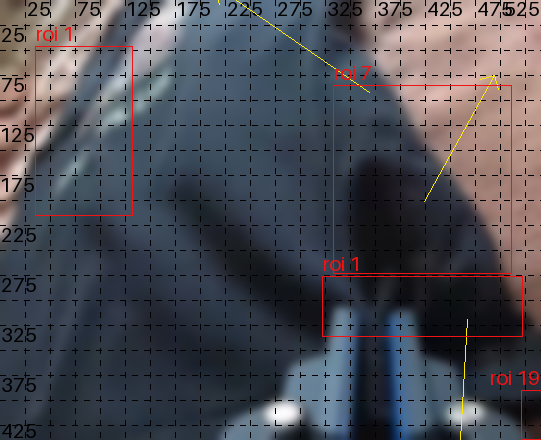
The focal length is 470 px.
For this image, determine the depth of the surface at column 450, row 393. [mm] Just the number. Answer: 86
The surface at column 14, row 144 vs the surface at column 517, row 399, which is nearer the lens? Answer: surface at column 517, row 399
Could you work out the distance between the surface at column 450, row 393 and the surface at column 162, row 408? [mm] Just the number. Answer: 161
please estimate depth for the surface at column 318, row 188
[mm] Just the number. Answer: 205
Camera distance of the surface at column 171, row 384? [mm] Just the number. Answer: 213
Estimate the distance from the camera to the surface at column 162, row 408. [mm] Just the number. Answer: 211
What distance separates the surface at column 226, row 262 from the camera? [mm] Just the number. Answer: 221
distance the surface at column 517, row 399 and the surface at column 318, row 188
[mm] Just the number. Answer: 120
